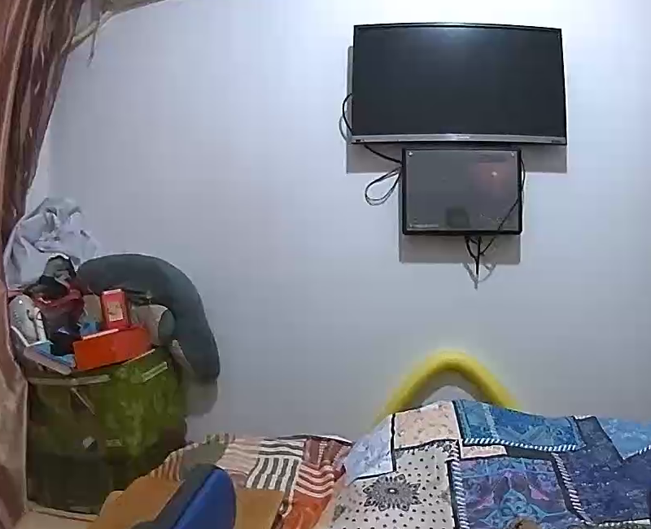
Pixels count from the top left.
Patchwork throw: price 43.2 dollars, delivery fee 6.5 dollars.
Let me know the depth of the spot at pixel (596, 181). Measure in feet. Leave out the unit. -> 5.0
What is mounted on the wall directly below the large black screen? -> A smaller dark rectangular panel with a black frame is directly below the screen.
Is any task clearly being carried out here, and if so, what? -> No clear task is visible
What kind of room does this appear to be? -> A bedroom or living area
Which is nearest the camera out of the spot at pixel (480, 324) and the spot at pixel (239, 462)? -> spot at pixel (239, 462)
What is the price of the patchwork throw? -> The patchwork throw costs 43.2 dollars.
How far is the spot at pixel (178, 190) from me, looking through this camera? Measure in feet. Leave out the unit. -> 6.0
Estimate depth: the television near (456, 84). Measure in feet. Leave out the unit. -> 5.1
